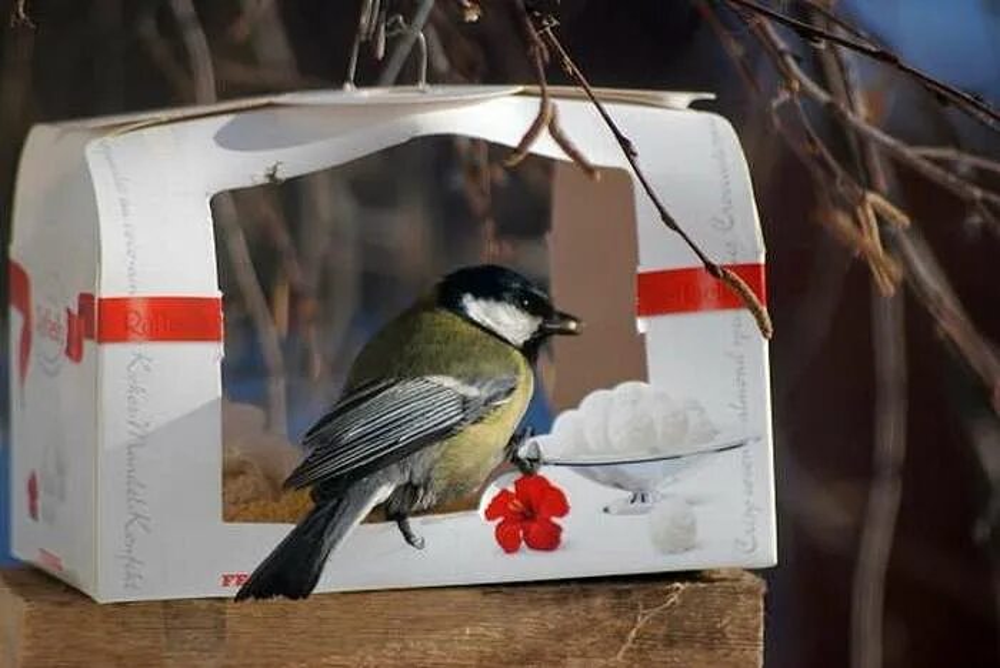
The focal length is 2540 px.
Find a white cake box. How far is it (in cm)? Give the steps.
Location: (170, 390)
Endpoints: (10, 338), (765, 350)
Size in the image = √((765 − 10)² + (350 − 338)²) = 755 px
Actual size ≈ 22.0 cm
Depth = focal length × actual size ÷ size in the image = 2540 × 22.0 ÷ 755 = 74.0 cm
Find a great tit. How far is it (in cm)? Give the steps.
Location: (416, 417)
Endpoints: (239, 600), (533, 286)
Size in the image = √((533 − 239)² + (600 − 286)²) = 430 px
Actual size ≈ 12.5 cm
Depth = focal length × actual size ÷ size in the image = 2540 × 12.5 ÷ 430 = 73.8 cm
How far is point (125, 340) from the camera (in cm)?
70.8
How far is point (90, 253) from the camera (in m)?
0.72
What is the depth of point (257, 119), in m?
0.74
